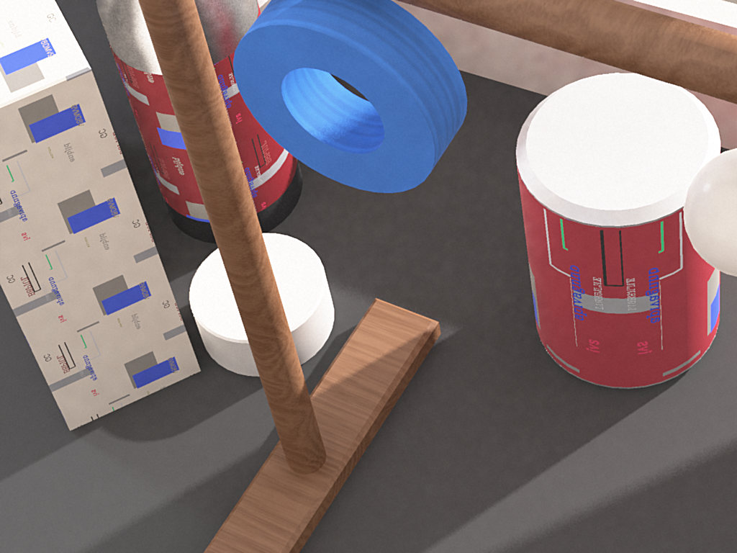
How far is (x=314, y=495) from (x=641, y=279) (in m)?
0.151

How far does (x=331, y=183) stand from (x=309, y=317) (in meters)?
0.094

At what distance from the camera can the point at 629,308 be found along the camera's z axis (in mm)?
721

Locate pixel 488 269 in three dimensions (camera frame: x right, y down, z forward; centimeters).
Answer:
(5.0, -0.3, 81.4)

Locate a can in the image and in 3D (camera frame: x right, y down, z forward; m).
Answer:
(617, 228), at (0.088, -0.017, 0.684)

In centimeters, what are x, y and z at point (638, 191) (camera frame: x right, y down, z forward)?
(9.6, -3.0, 68.6)

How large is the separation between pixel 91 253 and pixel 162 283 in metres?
0.039

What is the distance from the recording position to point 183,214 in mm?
835

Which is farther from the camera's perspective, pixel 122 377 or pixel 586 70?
pixel 586 70

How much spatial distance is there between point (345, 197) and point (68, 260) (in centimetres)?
16.6

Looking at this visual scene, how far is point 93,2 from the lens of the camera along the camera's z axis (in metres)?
0.949

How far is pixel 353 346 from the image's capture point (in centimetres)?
78.4

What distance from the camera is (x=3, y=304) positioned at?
0.839 metres

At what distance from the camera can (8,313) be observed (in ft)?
2.742

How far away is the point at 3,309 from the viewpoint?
838 mm

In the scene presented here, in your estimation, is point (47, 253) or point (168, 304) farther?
point (168, 304)

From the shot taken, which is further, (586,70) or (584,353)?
(586,70)

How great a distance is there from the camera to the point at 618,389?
76.8 centimetres
